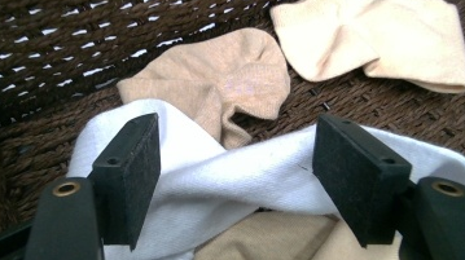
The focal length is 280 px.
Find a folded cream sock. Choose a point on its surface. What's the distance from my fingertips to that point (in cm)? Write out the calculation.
Where the fingertips would meet: at (232, 136), depth ≈ 11.4 cm
Folded cream sock: at (380, 34), depth ≈ 18.1 cm
Ahead = object depth − fingertip depth = 18.1 − 11.4 = 6.7 cm
Right of the fingertips ≈ 10.2 cm
Down from the fingertips ≈ -6.2 cm
Distance = √(ahead² + right² + down²) = √(6.7² + 10.2² + (-6.2)²) = 13.7 cm
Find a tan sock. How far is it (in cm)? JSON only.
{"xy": [271, 249], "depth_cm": 12.9}
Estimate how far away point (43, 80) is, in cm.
16.6
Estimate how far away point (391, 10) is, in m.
0.191
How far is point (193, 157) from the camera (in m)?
0.130
